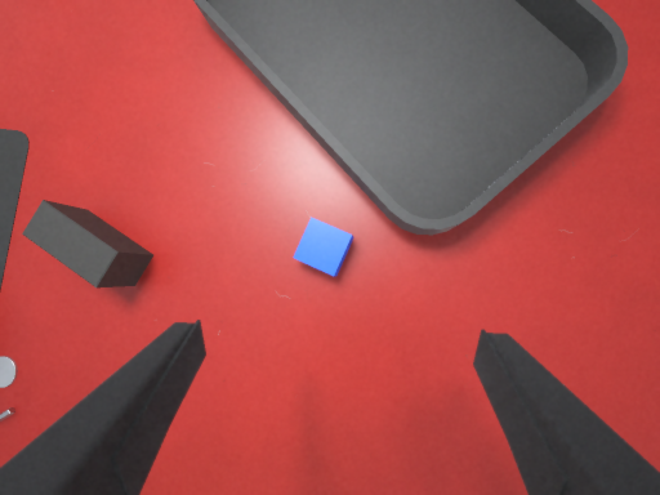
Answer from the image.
From where the picture was taken, the spot at pixel (636,230) is about 0.217 meters away.
The camera sees the block near (324,246) at a depth of 0.224 meters.
distance from the box near (88,245) to the tray near (429,88) is roughly 0.245 meters
The distance between the lens and the tray near (429,88) is 0.237 meters.
Measured from the camera, the spot at pixel (21,96) sits behind the box near (88,245) by 0.060 meters.
From the spot at pixel (636,230) to the coin near (8,371) it is 0.445 meters.
From the block near (324,246) to the spot at pixel (422,226) it is 0.062 meters.
Relative to the camera, the coin near (8,371) sits at a depth of 0.264 meters.
